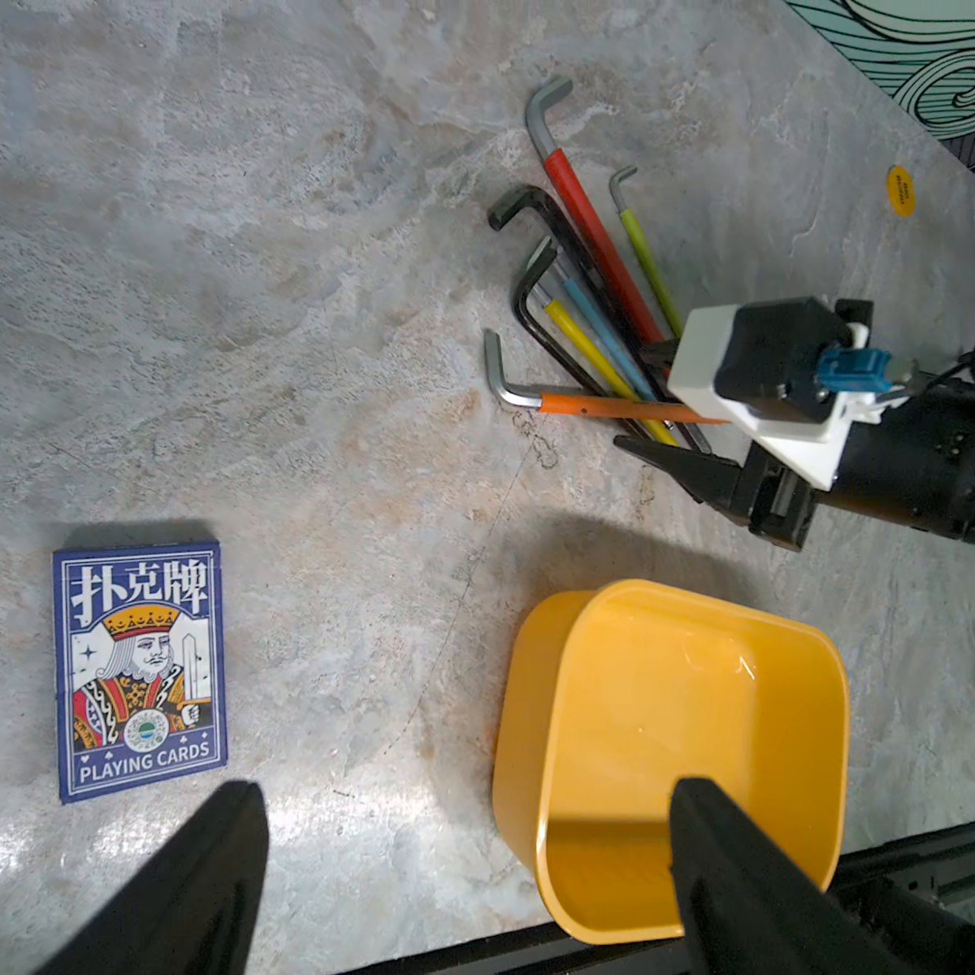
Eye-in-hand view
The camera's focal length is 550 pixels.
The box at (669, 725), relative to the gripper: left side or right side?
I'm going with right.

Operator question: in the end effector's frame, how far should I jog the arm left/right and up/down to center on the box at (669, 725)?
Go 13.6cm to the right and 20.6cm down.

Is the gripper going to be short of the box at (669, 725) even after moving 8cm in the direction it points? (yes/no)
yes

